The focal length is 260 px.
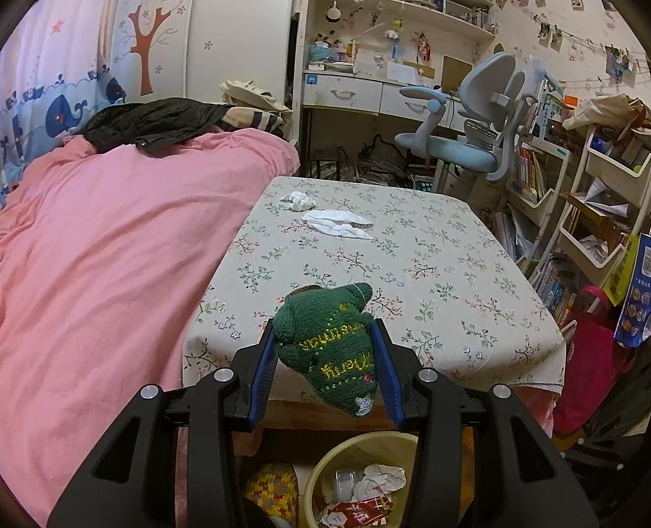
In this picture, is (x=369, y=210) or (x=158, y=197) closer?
(x=158, y=197)

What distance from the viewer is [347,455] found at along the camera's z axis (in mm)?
340

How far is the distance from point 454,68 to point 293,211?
75.45 inches

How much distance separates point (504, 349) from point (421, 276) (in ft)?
0.507

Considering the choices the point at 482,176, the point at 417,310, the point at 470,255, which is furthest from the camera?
the point at 482,176

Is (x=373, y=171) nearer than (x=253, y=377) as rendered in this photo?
No

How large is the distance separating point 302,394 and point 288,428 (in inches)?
9.03

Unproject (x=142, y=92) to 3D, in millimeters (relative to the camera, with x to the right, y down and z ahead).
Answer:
(-1077, -1010, 974)

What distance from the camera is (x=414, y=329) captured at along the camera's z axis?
264 mm

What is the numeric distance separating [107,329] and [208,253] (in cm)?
17.8

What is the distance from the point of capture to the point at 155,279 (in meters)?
0.236

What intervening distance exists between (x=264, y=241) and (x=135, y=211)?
0.206 meters

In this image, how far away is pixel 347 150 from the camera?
1769mm

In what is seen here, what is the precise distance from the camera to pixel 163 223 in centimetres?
29.9

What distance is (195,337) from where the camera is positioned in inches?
8.92

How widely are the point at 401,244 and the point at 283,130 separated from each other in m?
1.023

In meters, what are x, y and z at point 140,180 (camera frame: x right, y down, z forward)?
(-0.355, -0.160, 0.383)

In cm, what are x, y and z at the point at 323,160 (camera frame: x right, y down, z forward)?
(-1.2, -72.1, 169.0)

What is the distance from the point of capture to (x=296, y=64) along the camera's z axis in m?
0.986

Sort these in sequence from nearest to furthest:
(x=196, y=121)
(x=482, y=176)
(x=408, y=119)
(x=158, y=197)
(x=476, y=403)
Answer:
1. (x=476, y=403)
2. (x=158, y=197)
3. (x=196, y=121)
4. (x=482, y=176)
5. (x=408, y=119)

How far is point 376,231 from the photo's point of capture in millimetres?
437

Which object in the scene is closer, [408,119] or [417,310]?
[417,310]

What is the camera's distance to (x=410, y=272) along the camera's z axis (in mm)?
350
